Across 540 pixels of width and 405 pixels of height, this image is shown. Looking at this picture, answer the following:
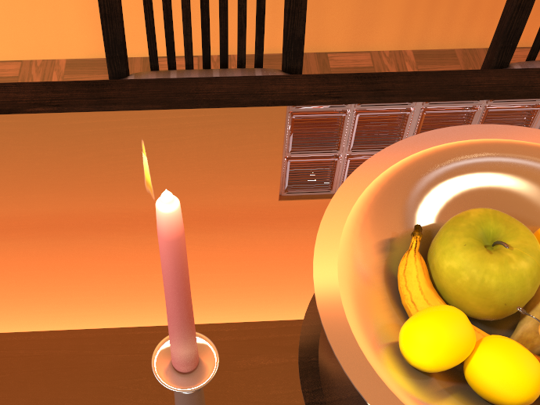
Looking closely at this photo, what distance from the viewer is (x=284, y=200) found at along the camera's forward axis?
66cm

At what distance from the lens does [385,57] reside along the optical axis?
1711mm

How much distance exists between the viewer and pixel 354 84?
2.53 ft

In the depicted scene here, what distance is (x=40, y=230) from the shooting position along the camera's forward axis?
63 cm

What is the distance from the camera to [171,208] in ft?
0.95

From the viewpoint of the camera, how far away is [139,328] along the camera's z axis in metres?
0.57

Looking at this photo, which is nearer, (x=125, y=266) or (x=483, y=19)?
(x=125, y=266)

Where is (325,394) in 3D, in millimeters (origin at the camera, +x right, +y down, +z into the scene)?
(43, 150, 539)

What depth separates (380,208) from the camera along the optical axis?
575mm

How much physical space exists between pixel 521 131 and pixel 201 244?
303 millimetres

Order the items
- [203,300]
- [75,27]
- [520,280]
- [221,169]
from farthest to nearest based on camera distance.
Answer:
[75,27], [221,169], [203,300], [520,280]

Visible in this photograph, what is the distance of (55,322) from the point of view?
0.57 metres

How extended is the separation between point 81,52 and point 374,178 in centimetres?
124

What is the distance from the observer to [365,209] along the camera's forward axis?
1.87 ft

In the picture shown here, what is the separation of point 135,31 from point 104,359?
1204 millimetres

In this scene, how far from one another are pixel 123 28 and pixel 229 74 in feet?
0.54

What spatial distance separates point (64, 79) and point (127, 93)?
94 centimetres

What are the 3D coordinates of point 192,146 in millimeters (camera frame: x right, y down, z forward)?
(-78, -56, 701)

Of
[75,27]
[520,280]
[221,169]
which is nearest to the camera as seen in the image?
[520,280]

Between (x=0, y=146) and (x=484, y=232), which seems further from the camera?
(x=0, y=146)

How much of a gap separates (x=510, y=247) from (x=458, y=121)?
244 mm

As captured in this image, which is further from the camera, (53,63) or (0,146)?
(53,63)

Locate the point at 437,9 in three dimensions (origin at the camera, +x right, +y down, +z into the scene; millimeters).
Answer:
(389, -449, 1647)
